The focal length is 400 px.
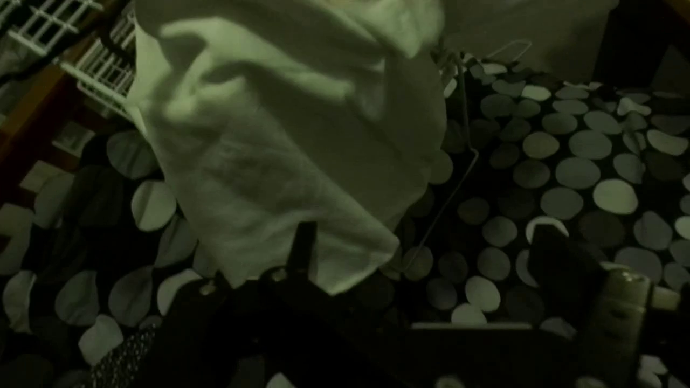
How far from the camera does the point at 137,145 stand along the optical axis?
0.78 m

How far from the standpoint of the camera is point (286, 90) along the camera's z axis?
0.662ft

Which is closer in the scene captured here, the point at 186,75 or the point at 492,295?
the point at 186,75

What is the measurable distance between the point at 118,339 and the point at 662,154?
80.7cm

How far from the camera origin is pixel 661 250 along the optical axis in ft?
1.38

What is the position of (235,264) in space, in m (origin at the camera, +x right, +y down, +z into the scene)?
(-0.071, 0.043, 0.249)

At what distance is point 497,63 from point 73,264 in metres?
0.82

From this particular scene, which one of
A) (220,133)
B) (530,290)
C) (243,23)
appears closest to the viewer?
(243,23)

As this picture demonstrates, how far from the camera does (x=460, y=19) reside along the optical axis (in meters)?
0.27

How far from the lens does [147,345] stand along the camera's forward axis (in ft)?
1.88

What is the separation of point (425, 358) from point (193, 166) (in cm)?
18.4

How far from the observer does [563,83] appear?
583 mm

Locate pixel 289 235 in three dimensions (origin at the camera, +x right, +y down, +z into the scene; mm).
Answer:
(-37, 25, 245)

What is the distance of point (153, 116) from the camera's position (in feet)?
0.68

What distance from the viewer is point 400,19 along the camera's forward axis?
0.691ft

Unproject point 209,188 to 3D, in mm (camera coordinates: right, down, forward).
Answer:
(-80, -4, 228)

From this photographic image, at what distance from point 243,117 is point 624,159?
472 millimetres

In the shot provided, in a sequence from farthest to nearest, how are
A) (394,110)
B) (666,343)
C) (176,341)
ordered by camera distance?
(394,110) > (666,343) > (176,341)

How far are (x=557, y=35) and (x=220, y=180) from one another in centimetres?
158.1

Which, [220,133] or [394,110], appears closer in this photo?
[220,133]

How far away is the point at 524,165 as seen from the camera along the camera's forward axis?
0.51 m

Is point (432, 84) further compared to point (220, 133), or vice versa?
point (432, 84)

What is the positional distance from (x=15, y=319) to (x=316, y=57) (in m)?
0.81
